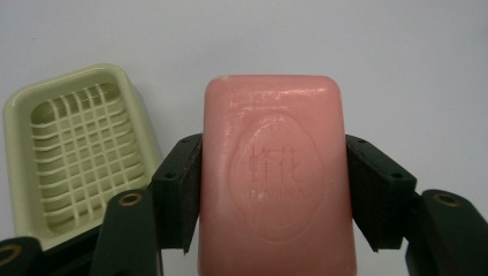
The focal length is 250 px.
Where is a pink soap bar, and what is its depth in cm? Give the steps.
Pixel: (276, 220)
Edge pixels: (201, 175), (347, 175)
Apparent span = 347 - 201 = 146 px
True span ~ 4.9 cm
Distance from the camera = focal length * true span / apparent span = 250 * 4.9 / 146 = 8.4 cm
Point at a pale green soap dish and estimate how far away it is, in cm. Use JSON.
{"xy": [83, 155], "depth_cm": 17.6}
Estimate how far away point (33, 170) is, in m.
0.16
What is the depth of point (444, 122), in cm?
21.7
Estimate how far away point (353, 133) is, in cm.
20.9
